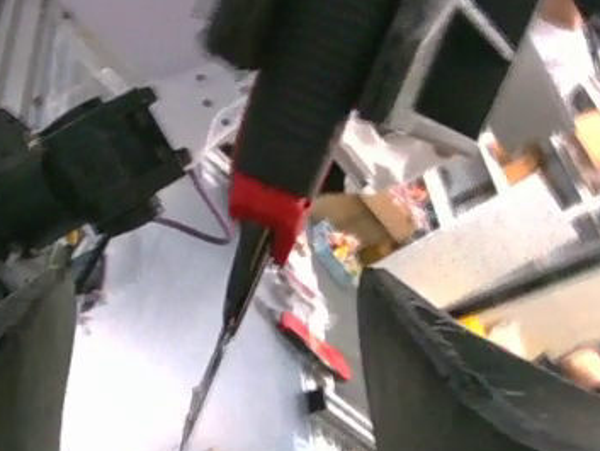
distance camera the spot at pixel (208, 228)
Tell me briefly.
Answer: Estimated at 84.0 centimetres.
What is the depth value of the spot at pixel (289, 392)? Tell me briefly.
Answer: The spot at pixel (289, 392) sits about 85.5 centimetres away.
Distance from camera: which is greater, the spot at pixel (418, 227) or the spot at pixel (4, 428)? Tell me briefly.
Answer: That would be the spot at pixel (418, 227).
please estimate depth for the spot at pixel (568, 450)
Tell me briefly.
Answer: The camera is 6.4 centimetres from the spot at pixel (568, 450).
Which sits further from the lens, the spot at pixel (391, 239) or the spot at pixel (469, 366)? Tell me briefly.
Answer: Farther: the spot at pixel (391, 239)
What's the 3D distance the spot at pixel (391, 239) to the spot at pixel (469, 366)? Tell me briefly.
Answer: Just about 431.8 centimetres.
